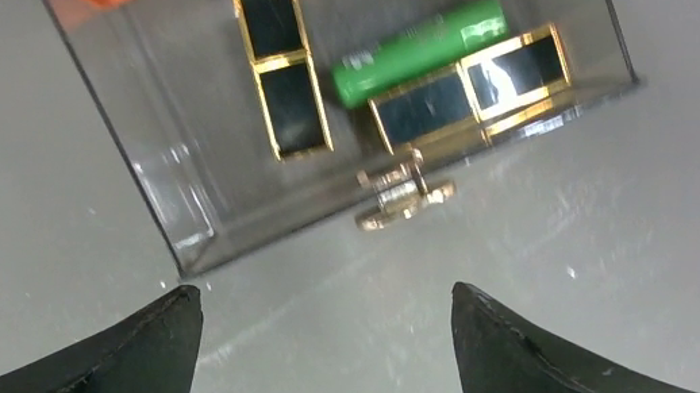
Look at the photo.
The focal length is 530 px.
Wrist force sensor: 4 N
Where along the depth axis is the bright green stick at x=415, y=46, counting from the camera? Give it in millimetres. Digits only. -> 199
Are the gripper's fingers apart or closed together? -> They are apart.
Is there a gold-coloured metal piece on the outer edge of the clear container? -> Yes, there is.
What is the true length of the bright green stick at x=415, y=46, not its size in pixels? Give it in millimetres. Digits only. -> 68
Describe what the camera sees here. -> A see-through, smoky container sits at an angle on a grey surface, holding a green cylinder and some dark rectangular pieces with shiny gold frames. A bit of something orange shows at the top left, and a gold-coloured metal fitting is on the container's near edge. Two black gripper fingers reach in from the bottom of the picture.
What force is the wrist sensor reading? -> 4 N
Give your best guess for how wide the bright green stick at x=415, y=46 is. Give it in millimetres. Digits only. -> 19
